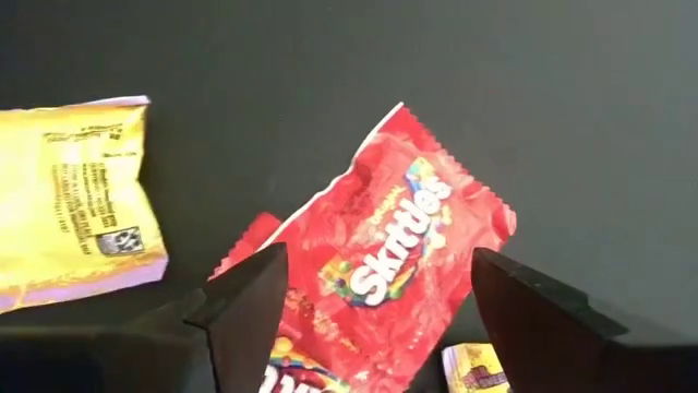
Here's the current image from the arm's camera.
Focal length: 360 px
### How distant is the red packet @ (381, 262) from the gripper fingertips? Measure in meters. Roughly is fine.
Approx. 0.02 m.

